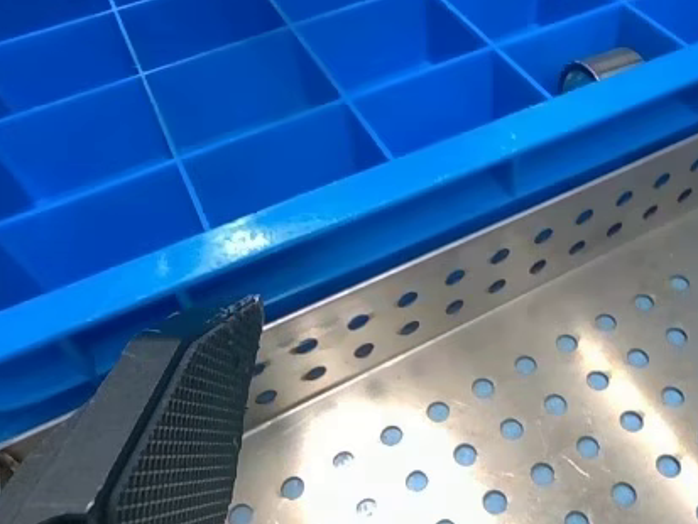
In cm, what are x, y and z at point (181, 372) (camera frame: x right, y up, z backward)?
(-1.8, -1.2, -7.6)

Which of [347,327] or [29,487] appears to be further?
[347,327]

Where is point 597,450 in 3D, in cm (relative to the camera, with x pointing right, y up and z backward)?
(7.2, -5.5, -18.9)

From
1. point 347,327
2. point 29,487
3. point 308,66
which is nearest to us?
point 29,487

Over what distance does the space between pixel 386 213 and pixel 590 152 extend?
0.070 m

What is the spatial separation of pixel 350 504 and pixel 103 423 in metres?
0.130

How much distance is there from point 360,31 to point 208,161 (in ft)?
0.298

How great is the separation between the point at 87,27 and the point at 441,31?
139mm

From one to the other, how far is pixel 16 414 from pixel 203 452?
0.393 feet

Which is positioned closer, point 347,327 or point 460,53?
point 347,327

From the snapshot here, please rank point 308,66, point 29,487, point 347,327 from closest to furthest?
point 29,487, point 347,327, point 308,66

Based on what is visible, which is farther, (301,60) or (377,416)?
(301,60)

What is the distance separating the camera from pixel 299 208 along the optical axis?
0.566 ft

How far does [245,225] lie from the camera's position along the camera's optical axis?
17.1 centimetres

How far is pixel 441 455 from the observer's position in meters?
0.191

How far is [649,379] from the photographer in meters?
0.200

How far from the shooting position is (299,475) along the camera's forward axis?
0.631 feet

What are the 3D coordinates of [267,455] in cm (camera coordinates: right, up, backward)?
(-2.3, -5.6, -19.7)

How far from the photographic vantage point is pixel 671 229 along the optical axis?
0.763ft

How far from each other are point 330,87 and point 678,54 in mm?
115

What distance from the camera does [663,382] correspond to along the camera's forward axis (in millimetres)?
198

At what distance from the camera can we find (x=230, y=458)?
91mm

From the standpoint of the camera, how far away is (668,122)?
0.206 m
